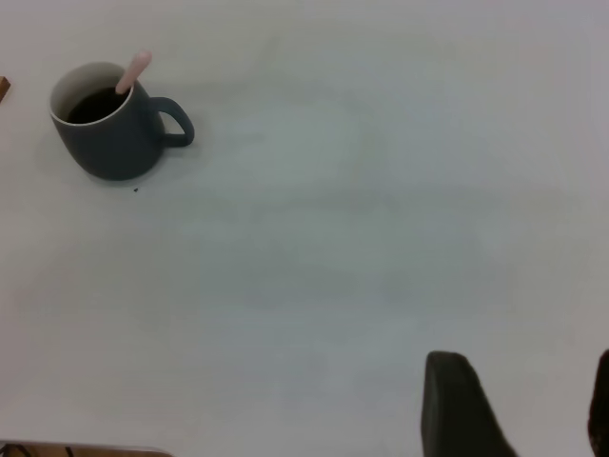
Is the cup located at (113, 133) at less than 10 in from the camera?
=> no
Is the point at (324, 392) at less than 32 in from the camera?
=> yes
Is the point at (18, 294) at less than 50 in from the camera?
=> yes
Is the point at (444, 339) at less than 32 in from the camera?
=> yes
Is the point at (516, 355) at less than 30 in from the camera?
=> yes
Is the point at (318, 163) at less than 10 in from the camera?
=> no
